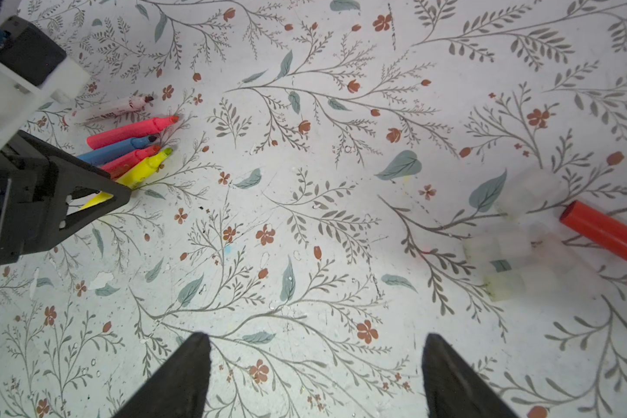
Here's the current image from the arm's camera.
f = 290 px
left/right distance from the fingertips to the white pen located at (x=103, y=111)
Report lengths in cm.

Estimate: 23.5 centimeters left.

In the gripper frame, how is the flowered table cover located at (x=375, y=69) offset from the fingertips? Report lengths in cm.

Shift 5.4 centimeters right, 5.8 centimeters up and 20.1 centimeters forward.

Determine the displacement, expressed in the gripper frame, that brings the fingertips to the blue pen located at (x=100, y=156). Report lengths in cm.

The hand-frame displacement from the fingertips to the blue pen located at (x=100, y=156) is 23.0 centimeters left, 2.9 centimeters down and 23.4 centimeters forward.

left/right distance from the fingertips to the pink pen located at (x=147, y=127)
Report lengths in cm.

Estimate: 17.3 centimeters left.

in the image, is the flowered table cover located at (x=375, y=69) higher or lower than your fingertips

The flowered table cover located at (x=375, y=69) is higher in the image.

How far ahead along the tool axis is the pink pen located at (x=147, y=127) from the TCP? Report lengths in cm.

About 23.6 centimeters.

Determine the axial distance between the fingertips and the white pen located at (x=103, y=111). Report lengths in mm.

That'd be 266 millimeters.

